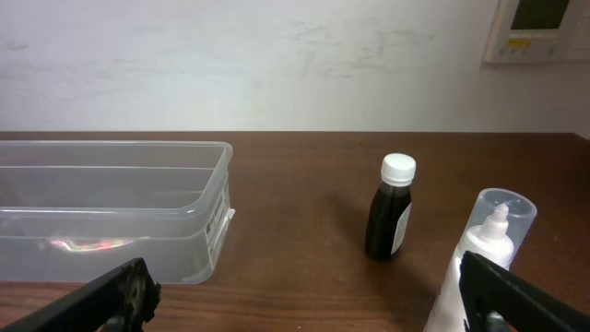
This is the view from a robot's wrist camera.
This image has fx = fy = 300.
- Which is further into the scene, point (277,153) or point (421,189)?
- Point (277,153), by depth.
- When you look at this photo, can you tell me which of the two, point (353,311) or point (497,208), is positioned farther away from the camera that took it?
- Point (353,311).
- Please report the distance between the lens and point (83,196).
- It's roughly 389 mm from the lens.
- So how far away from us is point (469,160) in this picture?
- Approximately 514 mm.
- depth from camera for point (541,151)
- It's roughly 539 mm from the lens.
